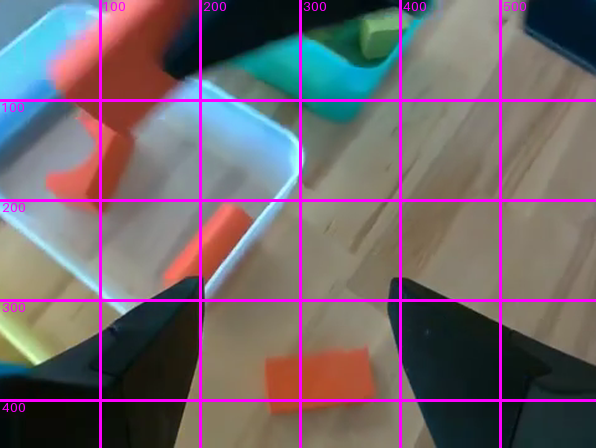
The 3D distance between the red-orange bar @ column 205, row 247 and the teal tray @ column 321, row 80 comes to 13.5 centimetres.
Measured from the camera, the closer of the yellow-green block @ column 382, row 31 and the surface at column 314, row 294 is the surface at column 314, row 294.
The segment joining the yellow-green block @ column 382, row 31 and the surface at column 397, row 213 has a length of 13.8 centimetres.
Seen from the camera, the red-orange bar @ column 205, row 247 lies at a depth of 23.0 centimetres.
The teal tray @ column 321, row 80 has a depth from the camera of 27.1 centimetres.
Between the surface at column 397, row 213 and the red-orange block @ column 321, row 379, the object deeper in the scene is the surface at column 397, row 213.
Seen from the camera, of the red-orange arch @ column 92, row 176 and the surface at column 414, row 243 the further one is the surface at column 414, row 243.
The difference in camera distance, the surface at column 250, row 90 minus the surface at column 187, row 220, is 4.6 centimetres.
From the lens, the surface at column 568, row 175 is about 31.3 centimetres away.
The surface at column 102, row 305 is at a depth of 23.8 centimetres.
